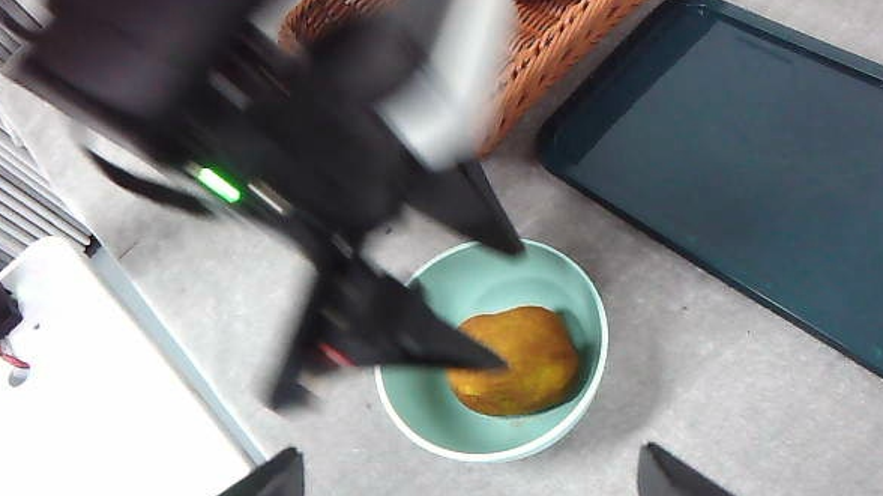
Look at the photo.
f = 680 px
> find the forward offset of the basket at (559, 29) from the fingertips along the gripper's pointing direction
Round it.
33 centimetres.
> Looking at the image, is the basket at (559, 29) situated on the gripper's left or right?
Right.
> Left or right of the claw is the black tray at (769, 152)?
Right.
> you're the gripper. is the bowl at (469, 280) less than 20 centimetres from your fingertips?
No.
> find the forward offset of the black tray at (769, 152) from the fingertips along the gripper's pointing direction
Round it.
30 centimetres.
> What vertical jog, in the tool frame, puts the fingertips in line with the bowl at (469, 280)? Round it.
5 centimetres down.
